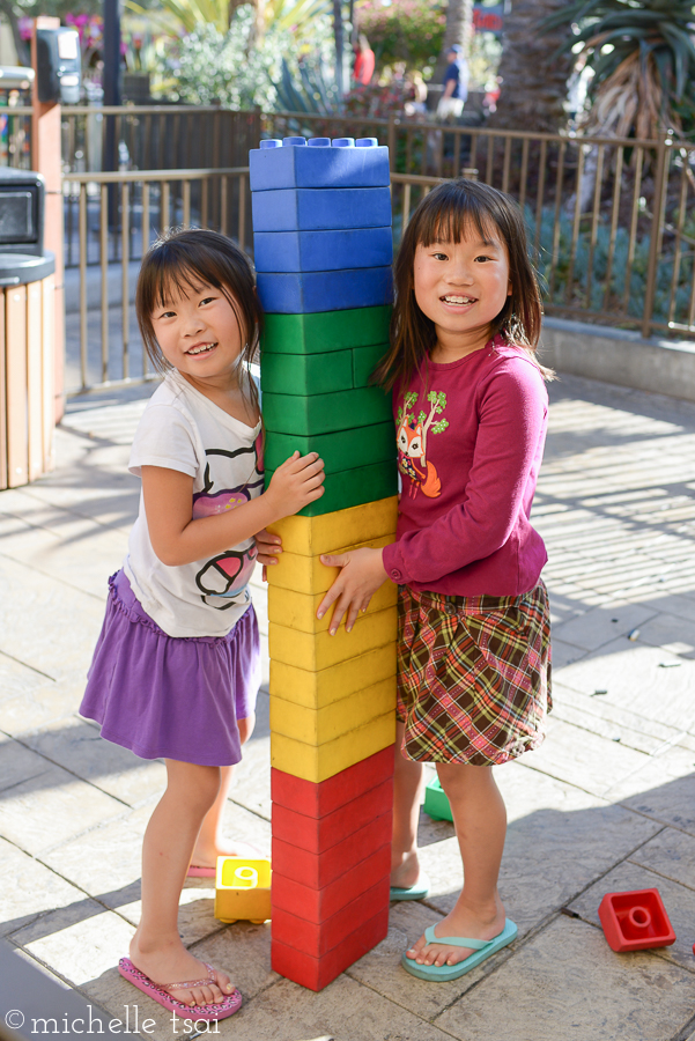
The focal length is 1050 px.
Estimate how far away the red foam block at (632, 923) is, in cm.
234.6
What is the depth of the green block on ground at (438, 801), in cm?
279.3
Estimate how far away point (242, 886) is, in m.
2.373
